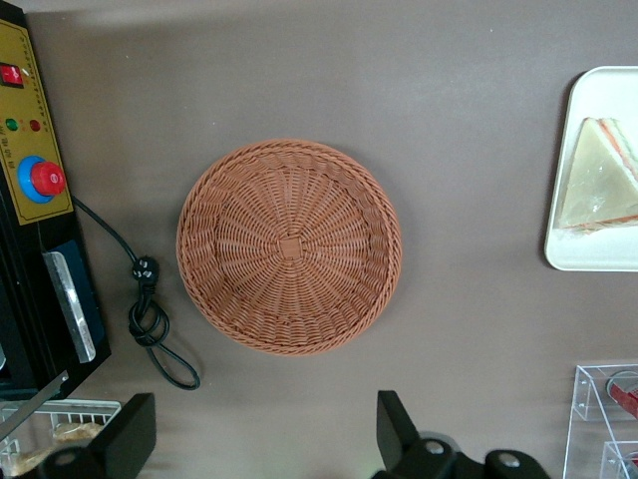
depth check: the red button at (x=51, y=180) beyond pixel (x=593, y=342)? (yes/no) no
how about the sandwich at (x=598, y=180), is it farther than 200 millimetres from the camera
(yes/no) yes
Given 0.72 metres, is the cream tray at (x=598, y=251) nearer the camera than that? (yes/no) yes
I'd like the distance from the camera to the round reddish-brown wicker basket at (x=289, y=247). 54.2 centimetres or so.
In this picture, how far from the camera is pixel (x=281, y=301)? The depth is 56.4 centimetres.
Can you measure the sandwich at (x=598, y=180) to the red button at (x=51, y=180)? About 67.8 centimetres apart.
